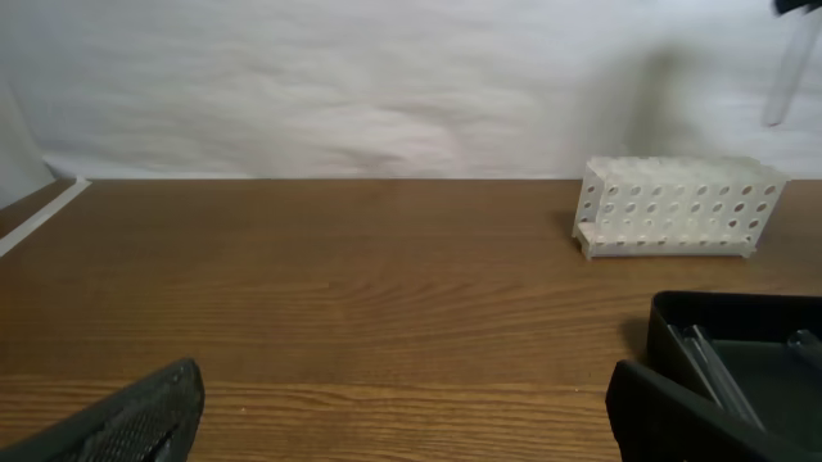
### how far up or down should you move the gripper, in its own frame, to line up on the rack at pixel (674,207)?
The gripper should go 9.4 cm down.

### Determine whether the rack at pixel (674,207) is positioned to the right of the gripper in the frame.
Yes

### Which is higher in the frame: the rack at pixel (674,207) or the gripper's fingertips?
The rack at pixel (674,207) is higher in the frame.

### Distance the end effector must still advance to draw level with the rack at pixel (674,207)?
33.9 cm or so.

